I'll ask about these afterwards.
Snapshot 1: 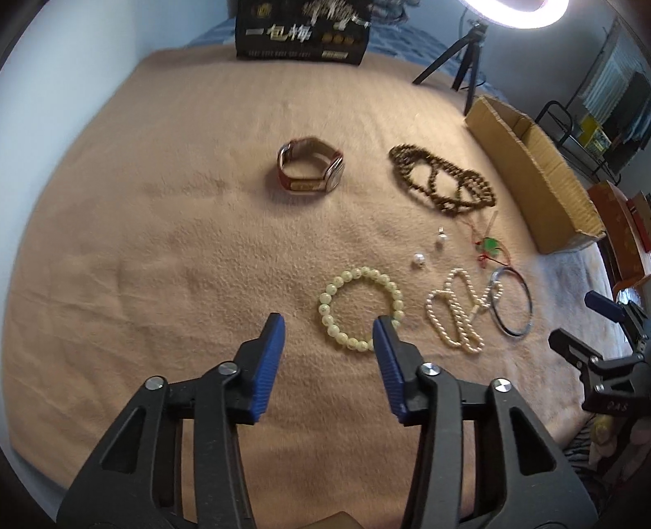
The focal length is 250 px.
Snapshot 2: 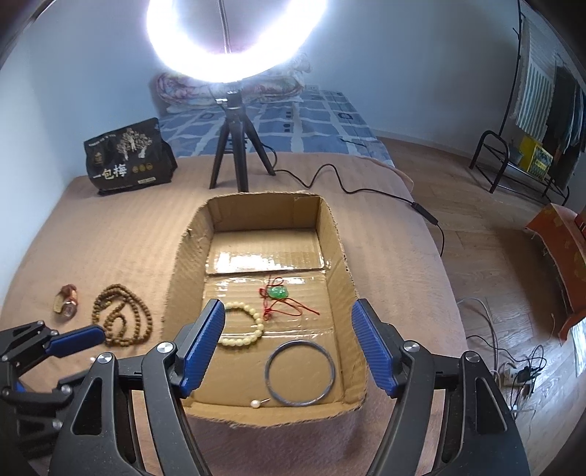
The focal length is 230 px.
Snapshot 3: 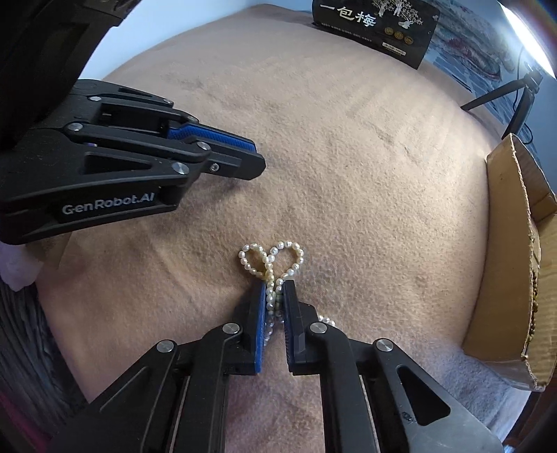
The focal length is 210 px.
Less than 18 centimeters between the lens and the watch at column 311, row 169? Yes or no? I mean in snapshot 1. no
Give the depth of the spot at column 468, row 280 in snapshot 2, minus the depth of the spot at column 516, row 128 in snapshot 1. 32.5 centimeters
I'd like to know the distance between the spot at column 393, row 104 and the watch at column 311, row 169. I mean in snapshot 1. roughly 20.5 centimeters
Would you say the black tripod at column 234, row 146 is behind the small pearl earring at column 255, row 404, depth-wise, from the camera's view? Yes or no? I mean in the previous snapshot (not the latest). yes
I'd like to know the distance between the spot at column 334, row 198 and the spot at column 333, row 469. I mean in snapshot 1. roughly 20.9 centimeters
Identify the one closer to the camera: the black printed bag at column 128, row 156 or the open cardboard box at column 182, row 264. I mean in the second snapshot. the open cardboard box
